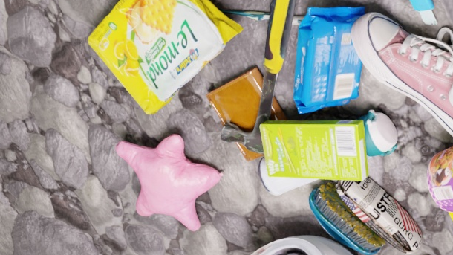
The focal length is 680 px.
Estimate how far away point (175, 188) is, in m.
1.14
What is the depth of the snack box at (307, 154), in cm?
98.8
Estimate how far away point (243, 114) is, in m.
1.06
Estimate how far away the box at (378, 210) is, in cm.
105.0
